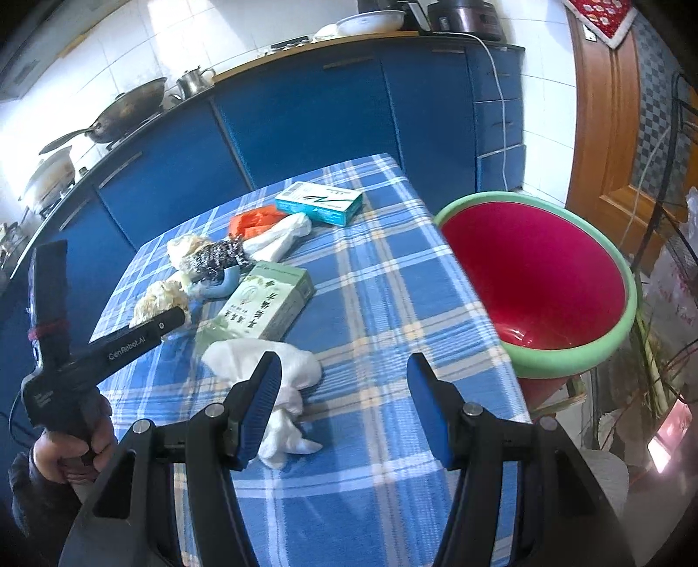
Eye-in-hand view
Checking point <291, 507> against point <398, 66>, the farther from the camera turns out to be point <398, 66>.
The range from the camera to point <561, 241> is twenty-seven centimetres.
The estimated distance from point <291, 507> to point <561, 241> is forty centimetres.
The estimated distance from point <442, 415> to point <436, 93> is ninety-five centimetres.
